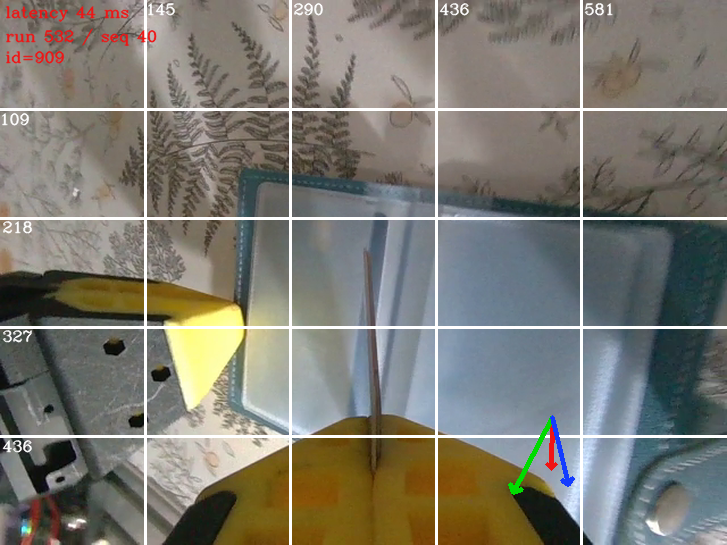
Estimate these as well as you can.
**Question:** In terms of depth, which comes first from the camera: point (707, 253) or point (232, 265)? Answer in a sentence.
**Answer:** Of point (232, 265) and point (707, 253), the one nearer the lens is point (707, 253).

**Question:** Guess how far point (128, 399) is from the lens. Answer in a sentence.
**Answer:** The camera's distance to point (128, 399) comes out to 14.3 centimetres.

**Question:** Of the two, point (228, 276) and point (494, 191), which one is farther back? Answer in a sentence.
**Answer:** Between point (228, 276) and point (494, 191), the greater distance from the camera belongs to point (228, 276).

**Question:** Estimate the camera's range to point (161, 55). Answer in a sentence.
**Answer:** The distance from the camera to point (161, 55) is 21.7 centimetres.

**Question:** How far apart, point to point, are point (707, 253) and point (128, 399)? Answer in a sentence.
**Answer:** As the crow flies, point (707, 253) to point (128, 399) is 16.7 centimetres.

